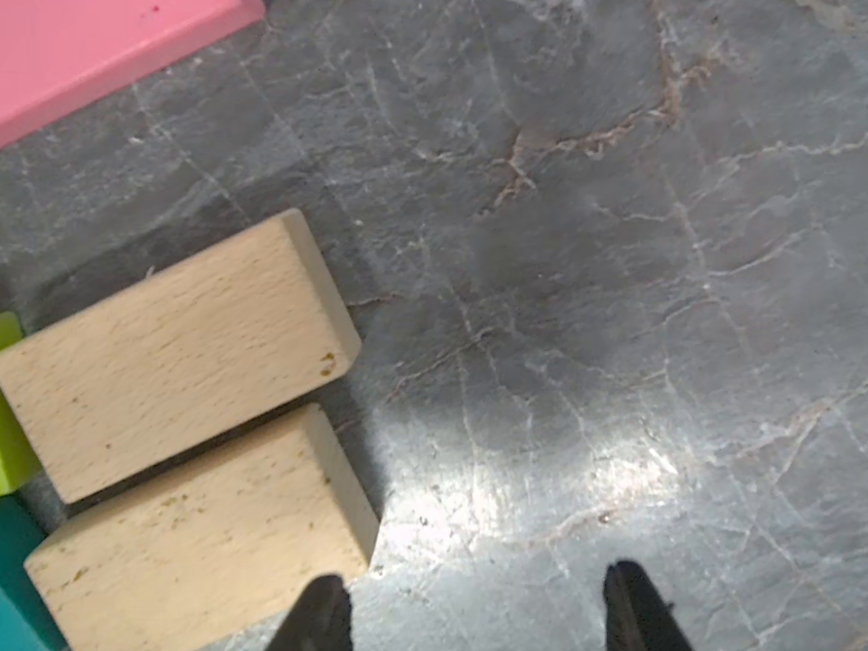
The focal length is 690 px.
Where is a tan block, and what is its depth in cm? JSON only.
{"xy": [212, 343], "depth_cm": 12.3}
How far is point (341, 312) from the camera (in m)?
0.131
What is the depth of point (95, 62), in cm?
11.5
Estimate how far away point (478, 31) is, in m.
0.128
